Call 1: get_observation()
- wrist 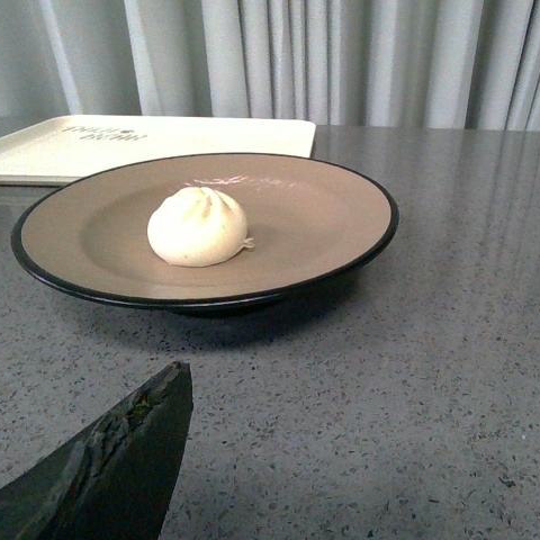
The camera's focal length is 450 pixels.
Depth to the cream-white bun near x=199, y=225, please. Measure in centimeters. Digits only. 25.0
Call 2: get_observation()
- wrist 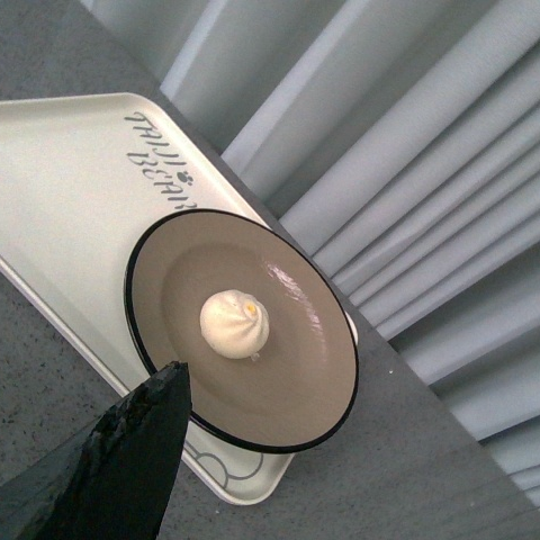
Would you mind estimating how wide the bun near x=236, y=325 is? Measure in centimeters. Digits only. 5.1
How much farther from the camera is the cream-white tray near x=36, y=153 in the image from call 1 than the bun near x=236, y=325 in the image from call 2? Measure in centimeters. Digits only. 21.3
